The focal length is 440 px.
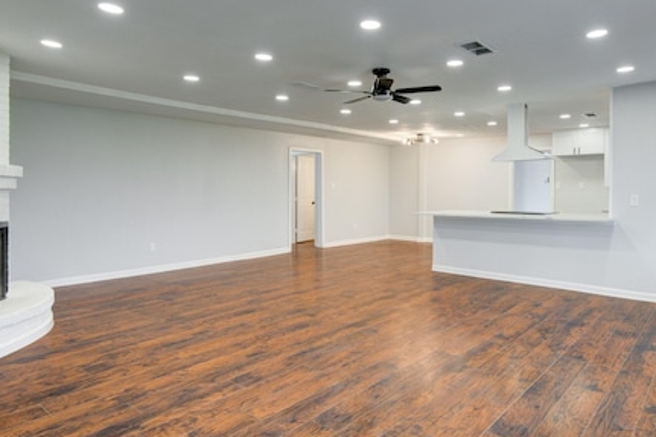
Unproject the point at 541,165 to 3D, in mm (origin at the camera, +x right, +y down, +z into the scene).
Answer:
(3123, -778, 6046)

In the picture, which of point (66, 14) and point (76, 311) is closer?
point (66, 14)

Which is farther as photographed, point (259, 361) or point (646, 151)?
point (646, 151)

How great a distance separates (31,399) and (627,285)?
18.7ft

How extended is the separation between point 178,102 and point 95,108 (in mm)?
1202

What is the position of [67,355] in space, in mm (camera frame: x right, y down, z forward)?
(-1997, 1055, 3790)

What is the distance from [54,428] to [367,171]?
28.5 feet

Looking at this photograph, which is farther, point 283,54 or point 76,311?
point 76,311

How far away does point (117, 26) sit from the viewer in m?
3.58

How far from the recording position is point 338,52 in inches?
155

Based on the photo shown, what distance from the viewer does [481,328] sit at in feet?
13.1

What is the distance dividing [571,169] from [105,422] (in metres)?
8.70

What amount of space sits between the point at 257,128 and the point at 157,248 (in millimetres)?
2748

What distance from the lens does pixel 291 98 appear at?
19.6ft

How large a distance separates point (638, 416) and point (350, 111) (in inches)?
214

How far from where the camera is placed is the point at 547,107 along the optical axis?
6.06 m

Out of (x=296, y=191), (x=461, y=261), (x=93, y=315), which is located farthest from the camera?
(x=296, y=191)

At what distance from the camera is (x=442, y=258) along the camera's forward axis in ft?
22.1

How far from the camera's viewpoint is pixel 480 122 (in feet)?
25.0

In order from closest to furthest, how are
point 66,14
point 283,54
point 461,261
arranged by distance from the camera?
point 66,14 → point 283,54 → point 461,261

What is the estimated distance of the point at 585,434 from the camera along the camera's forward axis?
7.33 ft

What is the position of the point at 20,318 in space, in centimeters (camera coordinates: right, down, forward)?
(-249, 81, 403)

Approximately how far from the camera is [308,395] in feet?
9.42
